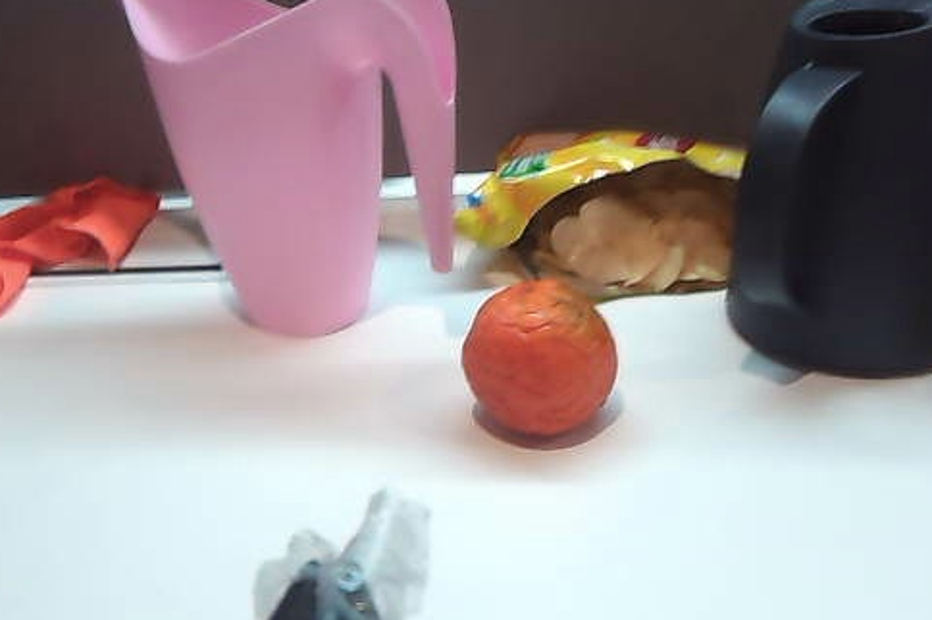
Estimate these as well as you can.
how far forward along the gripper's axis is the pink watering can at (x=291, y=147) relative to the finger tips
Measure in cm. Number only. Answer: 37.2
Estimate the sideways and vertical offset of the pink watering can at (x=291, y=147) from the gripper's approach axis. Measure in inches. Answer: left 2.6, down 5.0
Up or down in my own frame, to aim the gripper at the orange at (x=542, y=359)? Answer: down
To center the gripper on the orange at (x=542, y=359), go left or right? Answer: right
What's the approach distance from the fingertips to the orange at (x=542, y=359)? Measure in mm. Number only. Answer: 249
